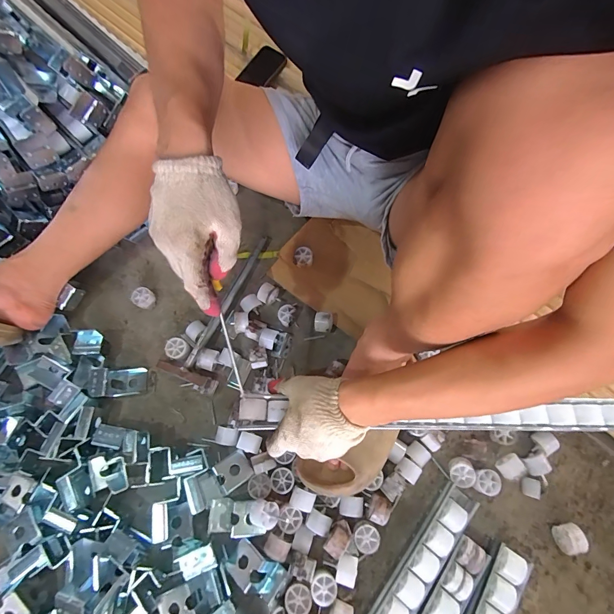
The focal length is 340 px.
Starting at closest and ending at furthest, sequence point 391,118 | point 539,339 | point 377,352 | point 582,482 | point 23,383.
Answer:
point 539,339 < point 391,118 < point 377,352 < point 582,482 < point 23,383

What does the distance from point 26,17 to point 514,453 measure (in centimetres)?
102.4

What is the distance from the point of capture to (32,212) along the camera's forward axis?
63.1 centimetres

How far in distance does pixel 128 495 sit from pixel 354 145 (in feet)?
1.97

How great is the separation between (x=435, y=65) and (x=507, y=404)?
0.26m

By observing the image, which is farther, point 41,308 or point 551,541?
point 41,308

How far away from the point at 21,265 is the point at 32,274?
2.1 cm

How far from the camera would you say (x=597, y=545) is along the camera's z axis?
49.1cm

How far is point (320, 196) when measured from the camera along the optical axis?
563 mm

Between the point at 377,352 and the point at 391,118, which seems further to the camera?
the point at 377,352

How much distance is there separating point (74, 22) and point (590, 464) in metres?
1.23

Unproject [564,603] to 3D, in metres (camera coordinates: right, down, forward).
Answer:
(0.358, 0.411, 0.476)

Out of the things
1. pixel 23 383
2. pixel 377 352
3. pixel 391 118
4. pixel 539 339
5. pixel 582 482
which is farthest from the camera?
pixel 23 383

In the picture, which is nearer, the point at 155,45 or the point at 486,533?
the point at 155,45

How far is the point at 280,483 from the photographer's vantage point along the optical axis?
507mm

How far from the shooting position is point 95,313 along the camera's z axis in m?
0.64

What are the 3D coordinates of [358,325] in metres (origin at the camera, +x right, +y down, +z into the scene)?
(0.090, 0.033, 0.602)

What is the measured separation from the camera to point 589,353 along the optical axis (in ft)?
0.82

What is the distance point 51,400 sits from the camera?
53.9 centimetres

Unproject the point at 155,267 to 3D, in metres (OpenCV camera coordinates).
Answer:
(-0.300, -0.077, 0.676)

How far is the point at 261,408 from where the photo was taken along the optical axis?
0.44 meters

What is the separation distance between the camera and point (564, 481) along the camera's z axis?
1.706 ft

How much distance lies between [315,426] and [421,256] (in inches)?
8.80
